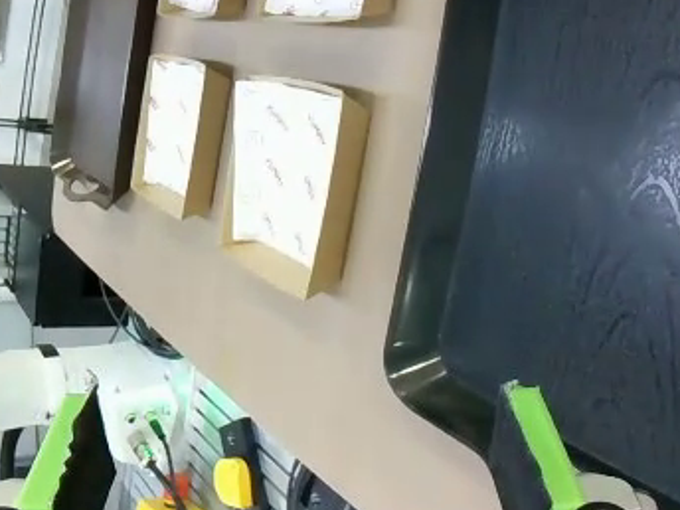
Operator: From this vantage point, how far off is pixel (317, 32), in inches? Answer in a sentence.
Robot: Pixel (317, 32) sits about 20.2 inches away.
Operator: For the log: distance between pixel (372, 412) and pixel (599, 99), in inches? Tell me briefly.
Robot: 9.6 inches
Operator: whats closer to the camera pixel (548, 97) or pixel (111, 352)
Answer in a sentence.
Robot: Pixel (548, 97) is nearer.
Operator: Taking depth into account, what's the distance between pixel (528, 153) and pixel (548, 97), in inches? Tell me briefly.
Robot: About 1.2 inches, straight-line.
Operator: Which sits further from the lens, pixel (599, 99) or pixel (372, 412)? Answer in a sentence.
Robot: Pixel (372, 412) is further.
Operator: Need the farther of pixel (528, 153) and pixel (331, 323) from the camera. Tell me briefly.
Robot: Farther: pixel (331, 323)
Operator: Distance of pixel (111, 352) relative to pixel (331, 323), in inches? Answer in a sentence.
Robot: I get 24.1 inches.
